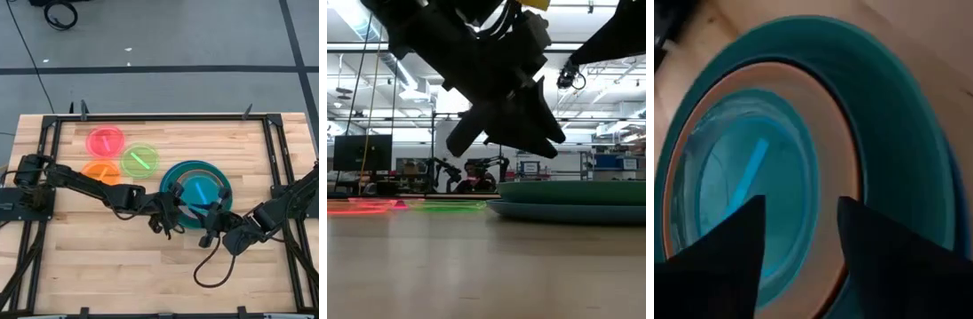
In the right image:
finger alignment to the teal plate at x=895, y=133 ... 4.6 cm right / 2.1 cm up
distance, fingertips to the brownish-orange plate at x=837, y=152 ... 5.7 cm
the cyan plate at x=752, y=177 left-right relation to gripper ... left
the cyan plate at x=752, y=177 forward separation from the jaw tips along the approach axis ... 10.6 cm
